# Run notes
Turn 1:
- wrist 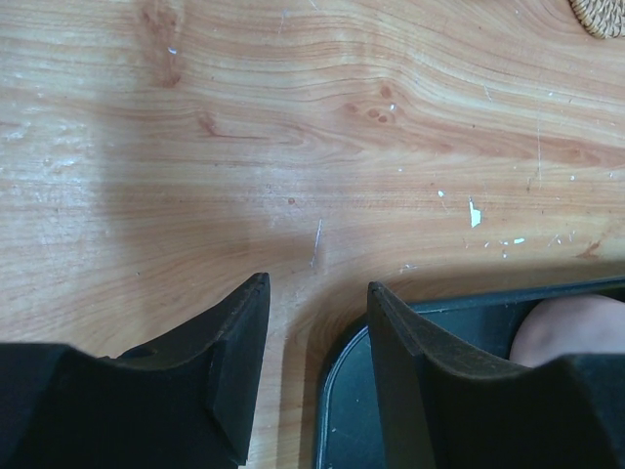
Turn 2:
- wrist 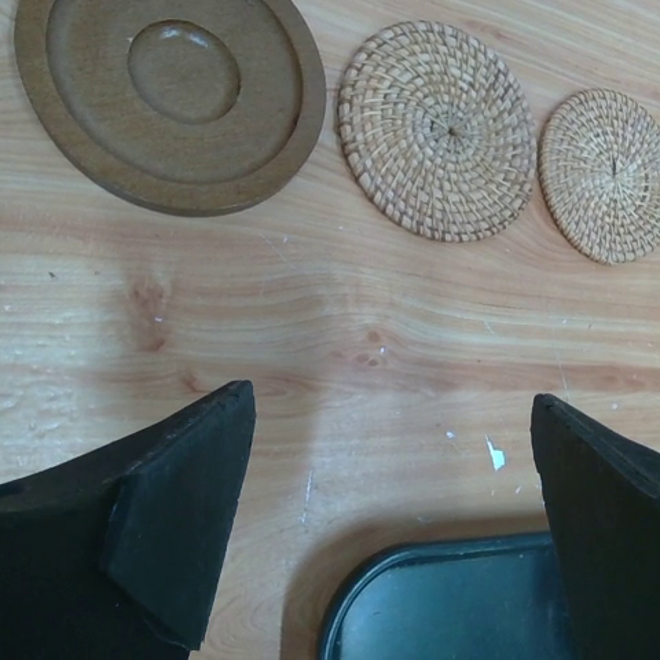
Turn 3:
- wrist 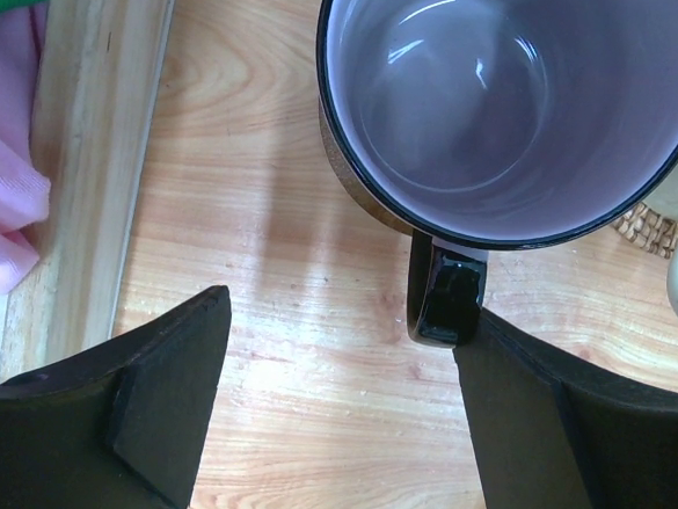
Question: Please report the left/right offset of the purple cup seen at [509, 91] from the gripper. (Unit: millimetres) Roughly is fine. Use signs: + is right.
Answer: 66

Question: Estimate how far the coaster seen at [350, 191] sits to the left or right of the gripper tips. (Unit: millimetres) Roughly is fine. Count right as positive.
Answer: 4

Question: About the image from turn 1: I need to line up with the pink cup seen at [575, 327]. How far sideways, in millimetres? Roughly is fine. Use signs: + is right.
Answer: 145

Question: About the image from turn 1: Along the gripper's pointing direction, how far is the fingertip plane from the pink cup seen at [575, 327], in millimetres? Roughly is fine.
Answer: 19

